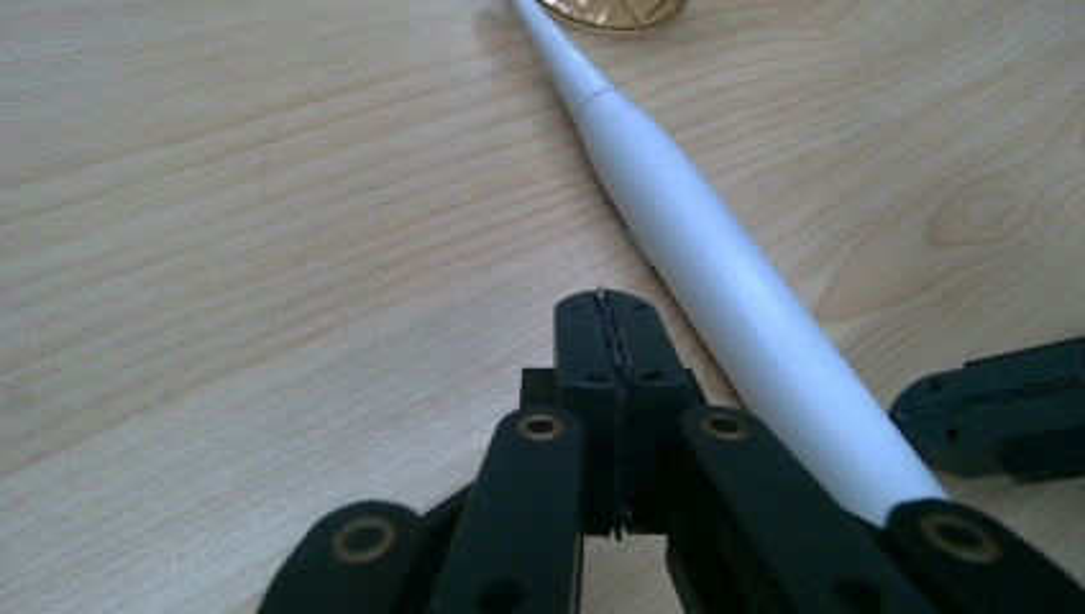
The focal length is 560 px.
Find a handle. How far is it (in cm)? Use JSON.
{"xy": [717, 269], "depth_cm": 13.8}
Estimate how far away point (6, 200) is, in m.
0.141
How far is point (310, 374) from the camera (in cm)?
13.2
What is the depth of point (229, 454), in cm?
12.2
